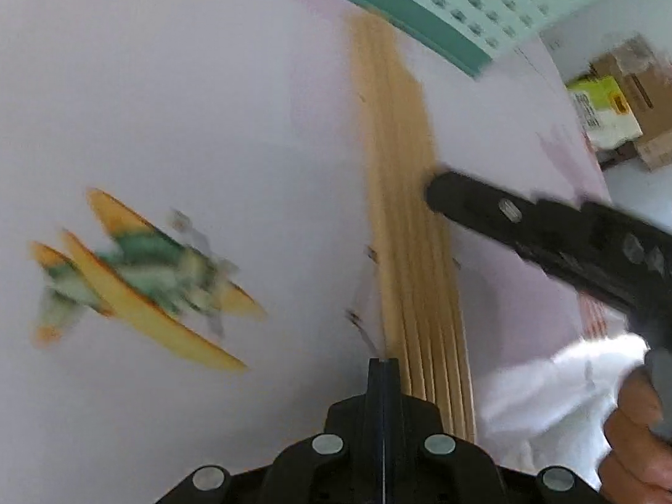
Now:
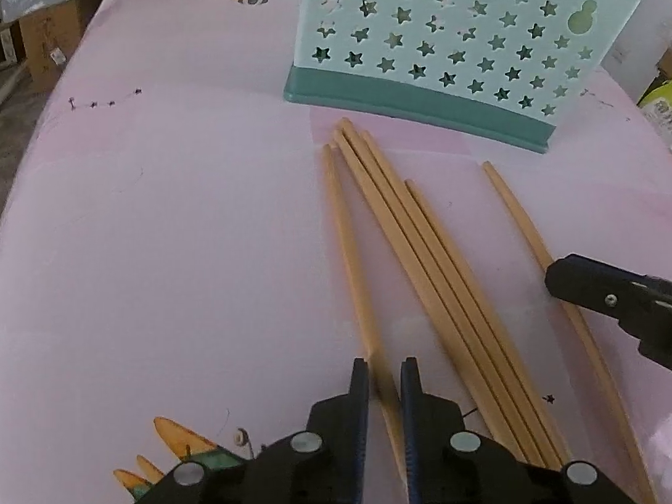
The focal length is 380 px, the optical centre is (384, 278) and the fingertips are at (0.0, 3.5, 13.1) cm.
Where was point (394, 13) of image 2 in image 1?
out of view
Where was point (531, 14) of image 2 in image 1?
out of view
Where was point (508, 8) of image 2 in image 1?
out of view
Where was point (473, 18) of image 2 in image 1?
out of view
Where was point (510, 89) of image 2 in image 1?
[467, 15]
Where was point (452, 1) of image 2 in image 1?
out of view
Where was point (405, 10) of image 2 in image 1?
out of view
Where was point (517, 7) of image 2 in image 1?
out of view
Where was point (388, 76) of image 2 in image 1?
out of view
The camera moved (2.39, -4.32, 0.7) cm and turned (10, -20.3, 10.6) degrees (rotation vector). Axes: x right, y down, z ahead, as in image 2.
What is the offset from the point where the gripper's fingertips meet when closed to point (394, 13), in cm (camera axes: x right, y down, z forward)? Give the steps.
Match in image 1: out of view, so can't triangulate
Estimated depth ~ 16.7 cm
Right of the camera ~ 0.5 cm
Down from the camera ~ -14.1 cm
From the fingertips = (right, down, depth) - fingertips = (0.5, -14.1, 16.7) - (0.0, 3.5, 13.1) = (0.5, -17.6, 3.6) cm
If I closed now, would that point be between the fingertips? no
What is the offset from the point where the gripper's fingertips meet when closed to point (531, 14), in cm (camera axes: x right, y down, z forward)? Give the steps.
Match in image 1: out of view, so can't triangulate
Estimated depth ~ 16.4 cm
Right of the camera ~ 8.3 cm
Down from the camera ~ -14.9 cm
From the fingertips = (right, down, depth) - fingertips = (8.3, -14.9, 16.4) - (0.0, 3.5, 13.1) = (8.3, -18.4, 3.3) cm
If I closed now, would that point be between the fingertips? no
